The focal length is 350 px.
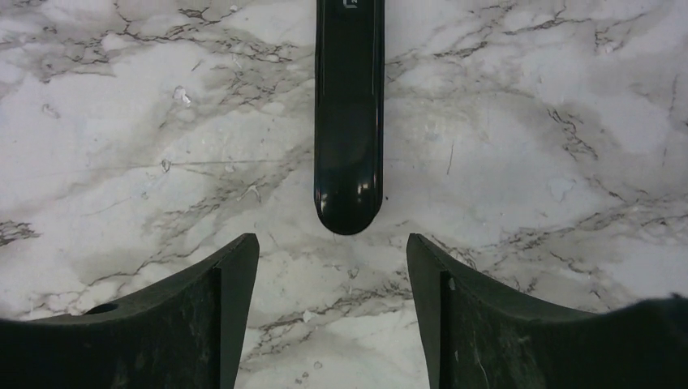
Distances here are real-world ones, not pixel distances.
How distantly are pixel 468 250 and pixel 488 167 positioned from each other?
0.053 metres

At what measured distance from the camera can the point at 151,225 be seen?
0.750 feet

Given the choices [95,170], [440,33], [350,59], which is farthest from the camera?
[95,170]

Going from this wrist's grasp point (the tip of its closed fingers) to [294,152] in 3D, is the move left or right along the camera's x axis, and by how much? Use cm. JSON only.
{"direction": "left", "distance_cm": 2.6}

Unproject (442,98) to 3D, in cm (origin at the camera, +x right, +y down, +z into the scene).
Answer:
(5.7, -5.8, 20.6)

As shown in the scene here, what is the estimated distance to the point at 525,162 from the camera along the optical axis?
0.690 feet

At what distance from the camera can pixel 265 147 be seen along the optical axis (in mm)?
216

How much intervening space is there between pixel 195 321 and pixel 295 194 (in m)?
0.140

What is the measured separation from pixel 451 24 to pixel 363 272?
0.516 feet

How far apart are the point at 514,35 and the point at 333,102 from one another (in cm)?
11.9

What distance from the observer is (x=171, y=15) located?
20.5 centimetres

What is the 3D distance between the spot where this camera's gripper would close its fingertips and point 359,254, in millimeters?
79

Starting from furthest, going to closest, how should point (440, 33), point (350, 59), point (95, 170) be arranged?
point (95, 170), point (440, 33), point (350, 59)

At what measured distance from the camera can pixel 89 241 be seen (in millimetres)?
233

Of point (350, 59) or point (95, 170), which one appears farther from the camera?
point (95, 170)

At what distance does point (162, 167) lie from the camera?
221 millimetres

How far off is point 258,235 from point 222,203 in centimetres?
3.0

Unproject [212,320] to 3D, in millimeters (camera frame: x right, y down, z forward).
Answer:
(-36, 34, 95)

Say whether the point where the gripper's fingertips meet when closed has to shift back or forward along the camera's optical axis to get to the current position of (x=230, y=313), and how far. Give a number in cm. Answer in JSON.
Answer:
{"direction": "back", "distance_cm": 4.1}

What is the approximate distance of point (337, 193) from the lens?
0.530 feet

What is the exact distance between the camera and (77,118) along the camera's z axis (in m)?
0.219

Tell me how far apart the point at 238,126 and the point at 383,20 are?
0.104 meters

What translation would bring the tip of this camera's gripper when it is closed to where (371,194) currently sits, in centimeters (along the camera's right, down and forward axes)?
(1.7, -2.0, 1.6)

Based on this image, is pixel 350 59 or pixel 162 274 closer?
pixel 350 59

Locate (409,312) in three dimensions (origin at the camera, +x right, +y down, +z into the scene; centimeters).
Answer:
(4.2, 7.6, 23.1)

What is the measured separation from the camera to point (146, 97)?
0.214 metres

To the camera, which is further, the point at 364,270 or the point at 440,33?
the point at 364,270
